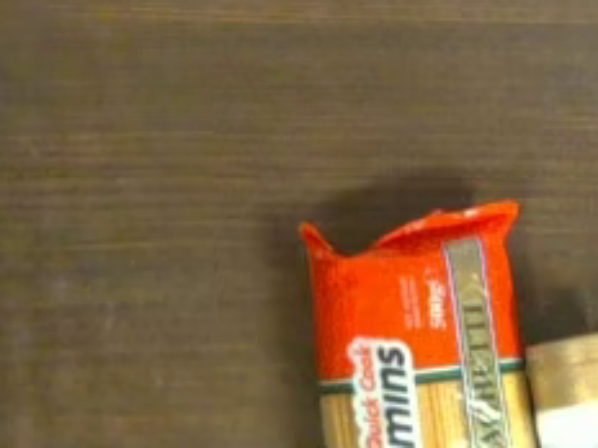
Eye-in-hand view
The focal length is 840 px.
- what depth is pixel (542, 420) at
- 323 millimetres
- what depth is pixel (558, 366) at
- 323 millimetres
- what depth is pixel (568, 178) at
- 380 millimetres
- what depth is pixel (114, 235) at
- 378 millimetres
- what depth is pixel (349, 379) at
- 328 millimetres
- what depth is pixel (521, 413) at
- 326 millimetres
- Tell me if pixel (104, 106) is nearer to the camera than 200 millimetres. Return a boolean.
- false
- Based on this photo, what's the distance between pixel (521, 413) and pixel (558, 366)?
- 23 millimetres
